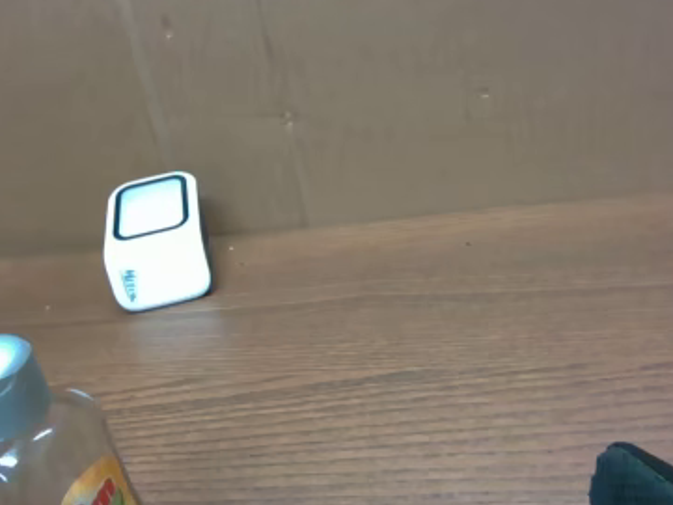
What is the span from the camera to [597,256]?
498 mm

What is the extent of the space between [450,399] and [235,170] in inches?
14.54

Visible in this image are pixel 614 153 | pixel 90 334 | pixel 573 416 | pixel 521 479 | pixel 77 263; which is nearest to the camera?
pixel 521 479

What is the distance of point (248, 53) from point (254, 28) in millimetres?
24

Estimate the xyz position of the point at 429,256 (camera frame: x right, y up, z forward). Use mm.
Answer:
(83, -3, 548)

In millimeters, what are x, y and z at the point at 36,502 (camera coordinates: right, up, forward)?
(-100, -84, 196)

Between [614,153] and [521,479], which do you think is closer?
[521,479]

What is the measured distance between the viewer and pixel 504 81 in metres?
0.56

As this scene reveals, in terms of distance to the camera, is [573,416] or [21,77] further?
[21,77]

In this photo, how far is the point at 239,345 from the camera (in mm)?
469

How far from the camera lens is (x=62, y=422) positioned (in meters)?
0.20

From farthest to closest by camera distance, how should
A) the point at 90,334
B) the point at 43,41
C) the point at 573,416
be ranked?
the point at 43,41 → the point at 90,334 → the point at 573,416

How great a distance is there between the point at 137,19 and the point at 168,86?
7.0cm

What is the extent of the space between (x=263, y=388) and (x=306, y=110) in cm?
30.1

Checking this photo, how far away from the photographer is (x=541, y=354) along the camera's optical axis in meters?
0.40

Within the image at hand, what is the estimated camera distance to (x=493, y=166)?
0.60m

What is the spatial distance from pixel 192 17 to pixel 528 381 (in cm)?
44.5

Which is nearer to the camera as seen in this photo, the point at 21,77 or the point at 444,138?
the point at 444,138

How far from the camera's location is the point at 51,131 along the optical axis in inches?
26.05

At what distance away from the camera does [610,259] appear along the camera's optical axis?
0.49 m

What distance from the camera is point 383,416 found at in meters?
0.37

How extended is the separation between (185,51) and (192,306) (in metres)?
0.26

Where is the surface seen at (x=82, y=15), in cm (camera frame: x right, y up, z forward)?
(-25.6, 23.9, 59.2)
